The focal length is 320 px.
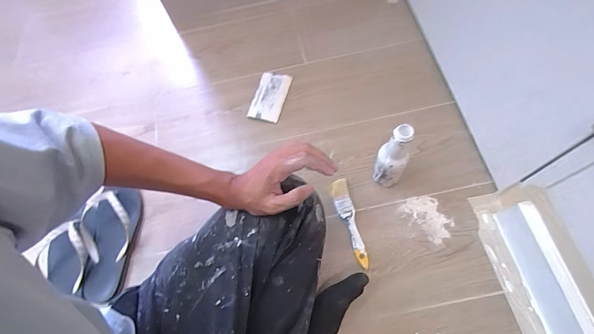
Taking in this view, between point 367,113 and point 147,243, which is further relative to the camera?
point 367,113

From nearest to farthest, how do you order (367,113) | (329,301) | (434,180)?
(329,301), (434,180), (367,113)

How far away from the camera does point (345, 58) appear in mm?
788

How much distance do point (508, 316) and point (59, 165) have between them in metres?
0.71

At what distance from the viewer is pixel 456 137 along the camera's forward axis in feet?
2.27

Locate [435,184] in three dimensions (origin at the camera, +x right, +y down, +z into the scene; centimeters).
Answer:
(28.5, 3.5, 66.1)

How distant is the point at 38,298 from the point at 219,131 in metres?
0.49

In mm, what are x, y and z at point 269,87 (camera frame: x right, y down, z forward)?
(-65, -190, 765)

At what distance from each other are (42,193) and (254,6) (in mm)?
691

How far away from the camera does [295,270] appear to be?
47.6 cm

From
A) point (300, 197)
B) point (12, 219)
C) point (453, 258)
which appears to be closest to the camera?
point (12, 219)

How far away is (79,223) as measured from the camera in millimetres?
636

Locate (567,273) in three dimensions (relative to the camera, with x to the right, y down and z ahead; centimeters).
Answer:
(42.9, 17.0, 50.8)

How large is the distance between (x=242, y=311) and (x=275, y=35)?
0.66 meters

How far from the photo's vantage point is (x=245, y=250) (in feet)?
1.50

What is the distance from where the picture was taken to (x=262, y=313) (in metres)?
0.46

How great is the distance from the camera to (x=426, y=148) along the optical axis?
2.262ft

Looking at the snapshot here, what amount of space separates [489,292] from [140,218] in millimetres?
695

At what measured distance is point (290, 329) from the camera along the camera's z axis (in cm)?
46.7

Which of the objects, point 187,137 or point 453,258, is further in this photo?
point 187,137

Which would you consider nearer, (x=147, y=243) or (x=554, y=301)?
(x=554, y=301)

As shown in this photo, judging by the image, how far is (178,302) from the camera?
1.471 feet

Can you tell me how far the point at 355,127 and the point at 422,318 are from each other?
40.1 cm
